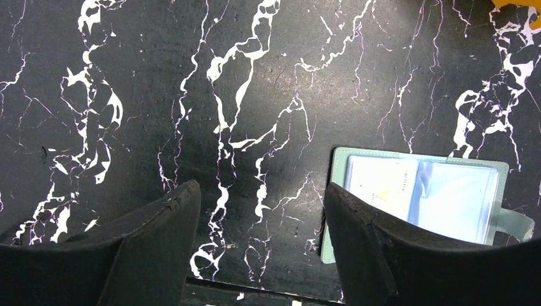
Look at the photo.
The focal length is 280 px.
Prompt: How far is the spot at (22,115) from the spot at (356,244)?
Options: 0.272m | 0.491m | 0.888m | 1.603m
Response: 0.272m

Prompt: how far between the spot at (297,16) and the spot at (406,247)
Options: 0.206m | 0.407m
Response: 0.206m

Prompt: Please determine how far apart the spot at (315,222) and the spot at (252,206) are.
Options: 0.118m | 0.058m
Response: 0.058m

